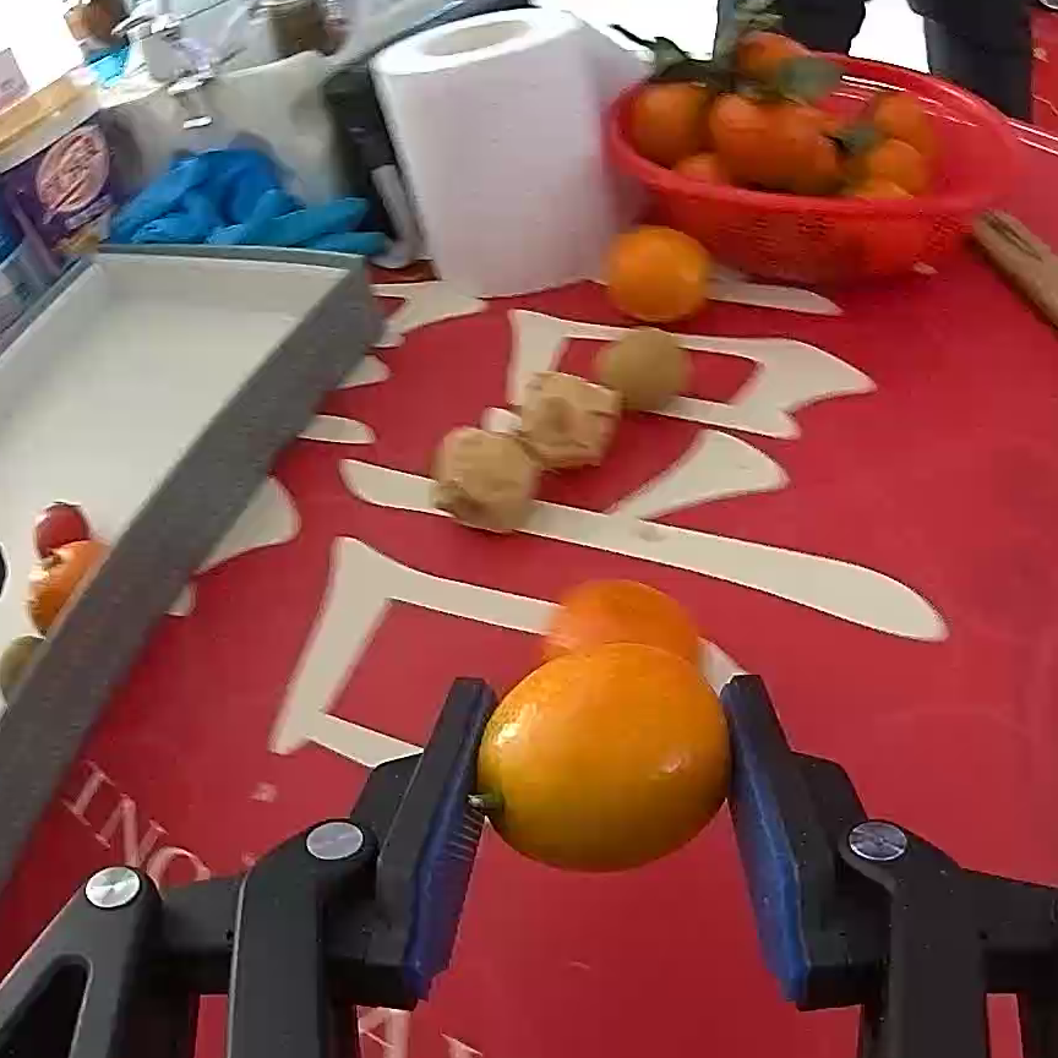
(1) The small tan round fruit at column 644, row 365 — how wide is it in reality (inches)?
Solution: 0.9 in
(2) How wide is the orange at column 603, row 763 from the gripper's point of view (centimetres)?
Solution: 3.4 cm
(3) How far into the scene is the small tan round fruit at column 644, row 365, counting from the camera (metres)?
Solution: 0.223 m
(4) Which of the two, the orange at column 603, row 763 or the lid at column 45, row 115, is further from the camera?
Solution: The lid
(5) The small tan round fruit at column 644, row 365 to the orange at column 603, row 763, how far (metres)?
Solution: 0.150 m
